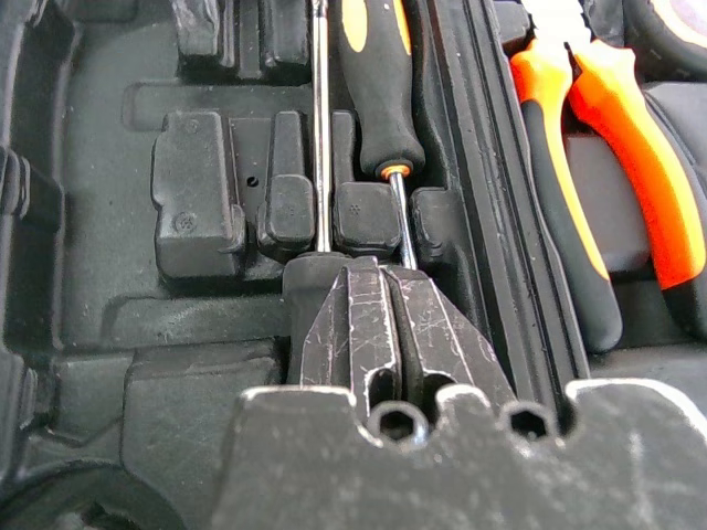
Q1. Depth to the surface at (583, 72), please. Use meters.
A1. 0.146 meters

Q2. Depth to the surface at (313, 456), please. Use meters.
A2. 0.045 meters

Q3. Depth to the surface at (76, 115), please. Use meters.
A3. 0.134 meters

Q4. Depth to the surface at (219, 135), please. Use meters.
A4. 0.123 meters

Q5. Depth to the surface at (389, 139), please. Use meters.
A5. 0.129 meters

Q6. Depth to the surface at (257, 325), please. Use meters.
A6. 0.119 meters

